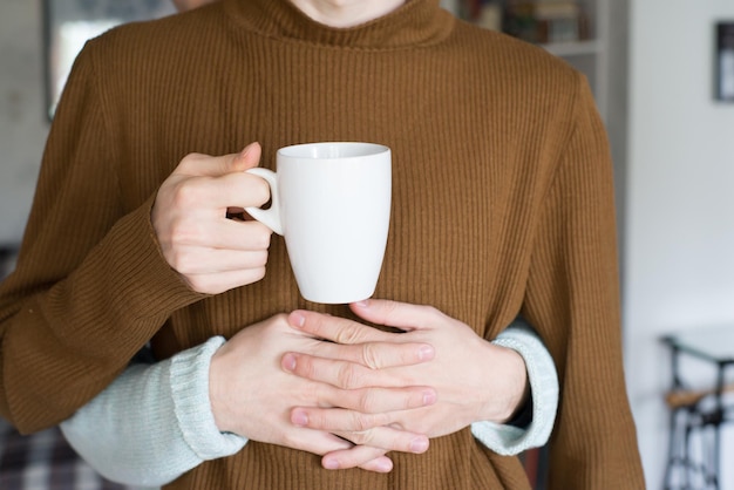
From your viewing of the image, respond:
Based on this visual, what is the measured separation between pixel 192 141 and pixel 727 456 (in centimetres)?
245

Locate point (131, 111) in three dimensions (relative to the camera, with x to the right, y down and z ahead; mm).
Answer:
(-241, -137, 884)

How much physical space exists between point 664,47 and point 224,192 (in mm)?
2150

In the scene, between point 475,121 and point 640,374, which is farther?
point 640,374

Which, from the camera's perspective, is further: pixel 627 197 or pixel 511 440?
pixel 627 197

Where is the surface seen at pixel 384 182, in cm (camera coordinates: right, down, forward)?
(1, -5, 68)

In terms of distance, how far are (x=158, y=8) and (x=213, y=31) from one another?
107 inches

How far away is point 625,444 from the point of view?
3.15 feet

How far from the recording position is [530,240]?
91cm

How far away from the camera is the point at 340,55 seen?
89cm

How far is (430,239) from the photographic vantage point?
86 centimetres

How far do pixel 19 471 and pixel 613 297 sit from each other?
70.5 inches

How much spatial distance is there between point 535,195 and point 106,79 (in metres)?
0.46

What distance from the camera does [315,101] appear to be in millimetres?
875

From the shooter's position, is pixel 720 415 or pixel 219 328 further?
pixel 720 415

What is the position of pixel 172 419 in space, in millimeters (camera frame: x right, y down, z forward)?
(-185, 166, 819)

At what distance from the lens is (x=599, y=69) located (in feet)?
8.74

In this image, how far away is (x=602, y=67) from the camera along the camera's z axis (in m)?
2.66

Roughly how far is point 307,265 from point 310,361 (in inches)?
4.9

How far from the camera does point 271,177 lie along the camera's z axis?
2.24 feet

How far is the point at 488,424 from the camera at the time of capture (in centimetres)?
91
